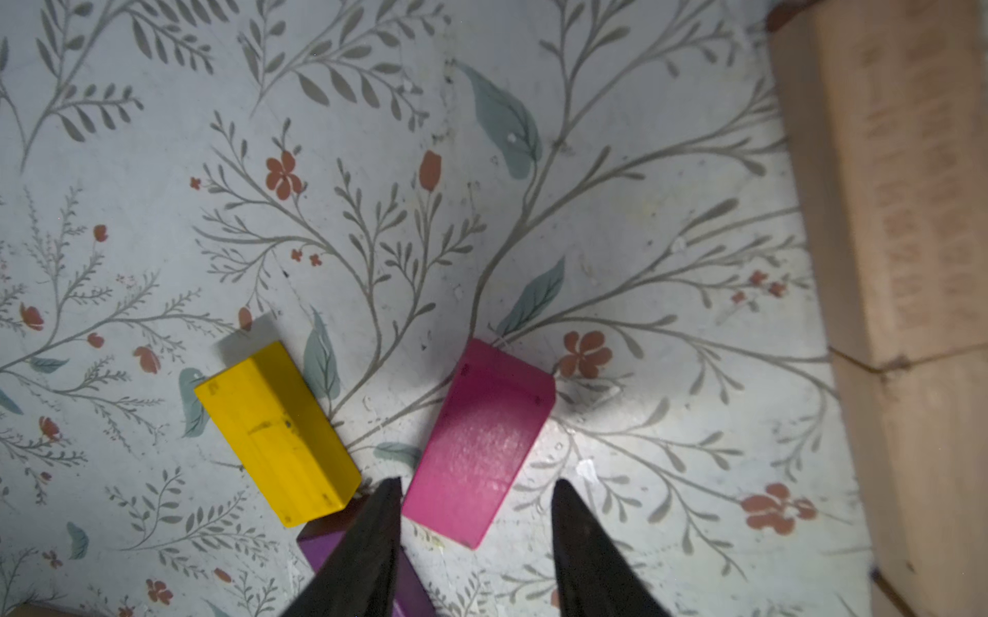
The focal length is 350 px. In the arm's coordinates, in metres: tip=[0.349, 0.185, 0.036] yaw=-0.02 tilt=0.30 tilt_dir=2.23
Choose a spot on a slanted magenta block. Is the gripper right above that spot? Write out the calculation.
Slanted magenta block: pixel (481, 437)
Where the gripper would land: (486, 473)
Offset right in the image ≈ -0.002 m
Offset up in the image ≈ 0.012 m
Image right, in the arm's axes = (cos(yaw), sin(yaw)) = (cos(-0.02), sin(-0.02)) = (1.000, -0.020)
Image up, in the arm's axes = (-sin(yaw), cos(yaw)) = (0.020, 1.000)
Move = offset right · image right + offset up · image up = -0.002 · (1.000, -0.020) + 0.012 · (0.020, 1.000) = (-0.002, 0.012) m
Target = tip + move = (0.349, 0.185) + (-0.002, 0.012) = (0.347, 0.197) m
Length of the move = √((-0.002)² + 0.012²) = 0.012 m
Lined up (within 0.02 m)? 0.012 < 0.02, so yes
